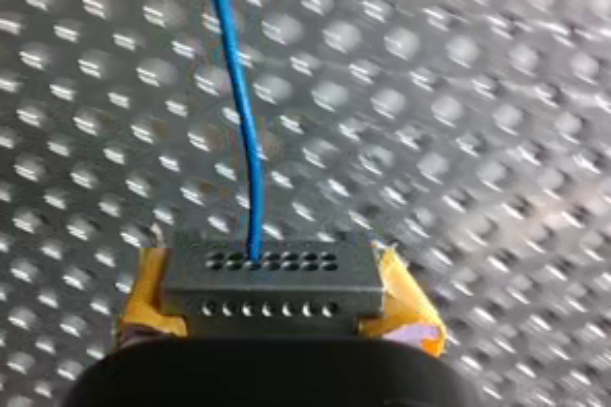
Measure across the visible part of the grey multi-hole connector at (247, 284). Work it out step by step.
Real size ≈ 4.0 cm
Endpoints: (164, 284), (380, 284)
Size in pixels = 380 - 164 = 216 px
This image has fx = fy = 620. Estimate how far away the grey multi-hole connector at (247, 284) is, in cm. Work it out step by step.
Distance from the camera = focal length · real size / size in pixels = 620 · 4.0 / 216 = 11.5 cm
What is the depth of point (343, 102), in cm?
20.9
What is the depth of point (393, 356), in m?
0.080
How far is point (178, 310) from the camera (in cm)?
11.5
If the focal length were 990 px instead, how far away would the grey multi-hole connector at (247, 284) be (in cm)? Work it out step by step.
Distance from the camera = focal length · real size / size in pixels = 990 · 4.0 / 216 = 18.3 cm
